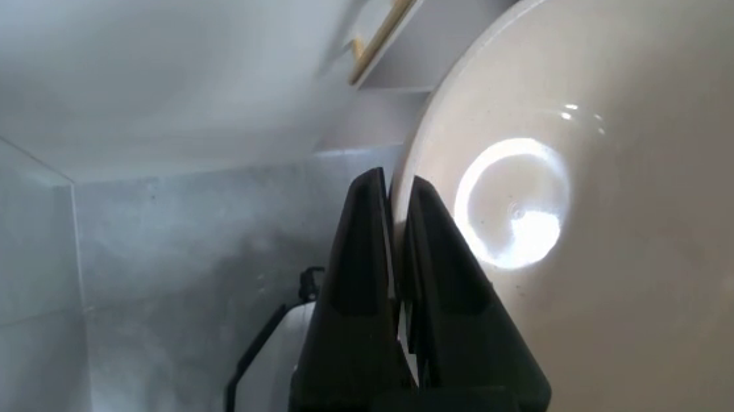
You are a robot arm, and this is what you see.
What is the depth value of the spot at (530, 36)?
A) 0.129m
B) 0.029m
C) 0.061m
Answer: A) 0.129m
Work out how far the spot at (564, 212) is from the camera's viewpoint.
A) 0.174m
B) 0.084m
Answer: A) 0.174m
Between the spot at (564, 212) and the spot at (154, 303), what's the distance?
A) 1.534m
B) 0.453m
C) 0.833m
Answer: C) 0.833m
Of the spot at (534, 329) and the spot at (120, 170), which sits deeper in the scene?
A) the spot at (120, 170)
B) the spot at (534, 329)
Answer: A) the spot at (120, 170)
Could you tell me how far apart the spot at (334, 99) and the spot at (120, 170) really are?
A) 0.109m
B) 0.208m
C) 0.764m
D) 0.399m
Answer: D) 0.399m
